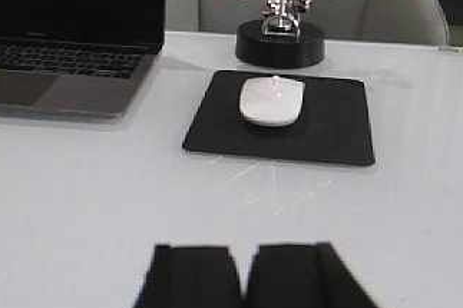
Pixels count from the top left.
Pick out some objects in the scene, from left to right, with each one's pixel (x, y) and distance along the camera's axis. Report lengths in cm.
white computer mouse: [270, 100]; 64.8 cm
black mouse pad: [333, 125]; 65.4 cm

